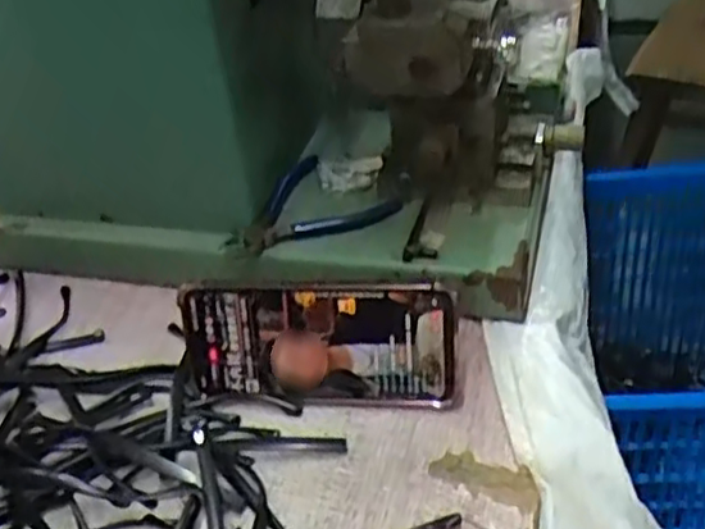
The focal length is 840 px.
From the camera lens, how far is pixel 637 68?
1.347 metres

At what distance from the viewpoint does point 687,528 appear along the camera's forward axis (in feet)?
3.627

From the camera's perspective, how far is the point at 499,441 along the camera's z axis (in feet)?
1.578

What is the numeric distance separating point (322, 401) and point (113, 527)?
0.138m

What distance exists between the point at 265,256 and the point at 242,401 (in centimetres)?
11.1

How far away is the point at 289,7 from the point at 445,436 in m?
0.332

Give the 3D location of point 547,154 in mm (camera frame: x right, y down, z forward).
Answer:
(142, -80, 605)

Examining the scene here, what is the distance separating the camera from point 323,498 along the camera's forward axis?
1.521 feet

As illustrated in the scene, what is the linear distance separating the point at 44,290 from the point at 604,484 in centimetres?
42.3

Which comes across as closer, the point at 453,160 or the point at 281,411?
the point at 281,411

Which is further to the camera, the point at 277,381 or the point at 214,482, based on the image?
the point at 277,381

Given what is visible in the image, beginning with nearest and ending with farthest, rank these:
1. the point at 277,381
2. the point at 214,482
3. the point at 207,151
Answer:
1. the point at 214,482
2. the point at 277,381
3. the point at 207,151

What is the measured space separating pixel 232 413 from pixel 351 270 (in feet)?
0.417

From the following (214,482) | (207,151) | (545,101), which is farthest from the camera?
(545,101)

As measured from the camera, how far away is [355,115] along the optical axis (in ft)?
2.193

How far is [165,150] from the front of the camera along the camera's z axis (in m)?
0.581

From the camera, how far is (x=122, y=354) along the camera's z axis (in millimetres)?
574

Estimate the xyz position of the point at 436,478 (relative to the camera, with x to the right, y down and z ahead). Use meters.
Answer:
(0.047, 0.120, 0.468)

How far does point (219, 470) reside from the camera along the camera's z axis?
47.3cm

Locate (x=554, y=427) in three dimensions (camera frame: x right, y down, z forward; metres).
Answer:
(0.118, 0.095, 0.487)

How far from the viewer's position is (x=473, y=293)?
0.550 metres

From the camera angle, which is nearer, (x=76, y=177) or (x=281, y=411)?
(x=281, y=411)

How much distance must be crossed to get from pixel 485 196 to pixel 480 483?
217 millimetres
